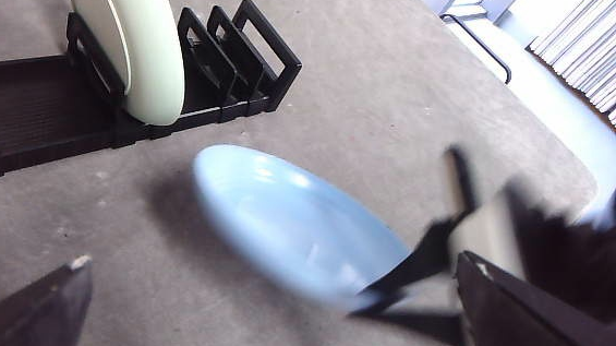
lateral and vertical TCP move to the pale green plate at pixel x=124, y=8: left by 11.2 centimeters and up by 4.1 centimeters
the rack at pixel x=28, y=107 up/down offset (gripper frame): down by 5.6 centimeters
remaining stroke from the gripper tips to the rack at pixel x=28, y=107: 35.2 centimeters
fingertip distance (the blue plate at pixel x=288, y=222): 32.1 centimeters
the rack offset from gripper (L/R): left by 23.5 centimeters
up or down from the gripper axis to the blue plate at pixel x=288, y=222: down
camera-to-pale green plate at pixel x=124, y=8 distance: 36.5 centimeters
